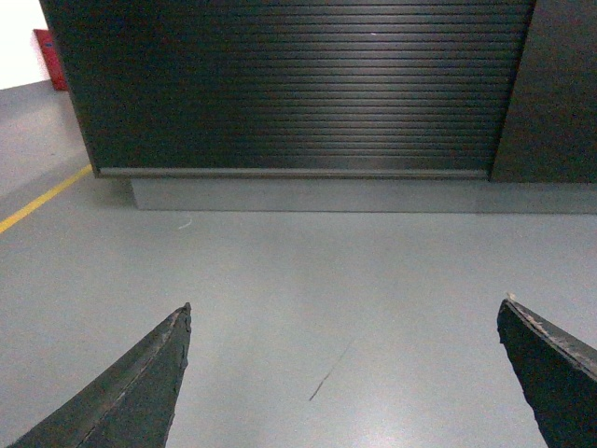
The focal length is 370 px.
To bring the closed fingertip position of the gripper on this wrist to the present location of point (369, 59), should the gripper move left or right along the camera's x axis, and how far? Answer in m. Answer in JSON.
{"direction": "right", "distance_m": 0.170}

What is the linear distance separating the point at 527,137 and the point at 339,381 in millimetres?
906

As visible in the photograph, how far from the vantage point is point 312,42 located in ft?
3.38

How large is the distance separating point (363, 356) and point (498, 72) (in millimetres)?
857

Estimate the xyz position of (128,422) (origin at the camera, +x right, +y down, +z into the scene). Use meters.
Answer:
(-0.034, 0.036, 0.071)

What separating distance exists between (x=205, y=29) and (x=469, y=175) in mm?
898

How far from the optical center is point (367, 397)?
0.72 m

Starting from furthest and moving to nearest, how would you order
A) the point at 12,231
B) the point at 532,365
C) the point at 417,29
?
the point at 12,231
the point at 417,29
the point at 532,365

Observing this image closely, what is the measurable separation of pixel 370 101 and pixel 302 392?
2.670ft

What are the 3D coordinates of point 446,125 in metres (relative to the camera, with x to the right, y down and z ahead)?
(0.423, -0.320, 1.121)

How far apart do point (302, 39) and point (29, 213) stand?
1.20 meters

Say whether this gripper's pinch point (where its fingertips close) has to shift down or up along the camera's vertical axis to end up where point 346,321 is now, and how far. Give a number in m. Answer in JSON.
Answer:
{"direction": "down", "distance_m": 0.192}

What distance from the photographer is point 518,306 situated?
0.10 meters

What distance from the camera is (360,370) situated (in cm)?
77.4

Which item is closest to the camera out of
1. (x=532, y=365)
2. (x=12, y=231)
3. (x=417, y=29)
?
(x=532, y=365)

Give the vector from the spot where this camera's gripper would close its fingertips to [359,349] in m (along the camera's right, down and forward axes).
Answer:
(0.109, 0.236, 0.719)

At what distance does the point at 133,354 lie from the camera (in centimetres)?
7.9

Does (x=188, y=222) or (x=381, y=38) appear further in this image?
(x=188, y=222)

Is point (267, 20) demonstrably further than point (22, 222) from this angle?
No

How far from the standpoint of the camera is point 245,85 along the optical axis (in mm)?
1093

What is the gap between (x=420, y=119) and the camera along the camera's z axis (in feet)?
3.66

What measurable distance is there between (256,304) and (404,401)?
41.6cm

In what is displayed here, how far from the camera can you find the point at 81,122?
3.831 feet

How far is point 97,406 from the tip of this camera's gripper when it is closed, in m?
0.06

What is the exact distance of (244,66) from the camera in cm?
106.6

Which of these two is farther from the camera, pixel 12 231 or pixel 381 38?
pixel 12 231

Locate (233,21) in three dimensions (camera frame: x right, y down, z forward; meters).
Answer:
(-0.196, -0.571, 1.010)
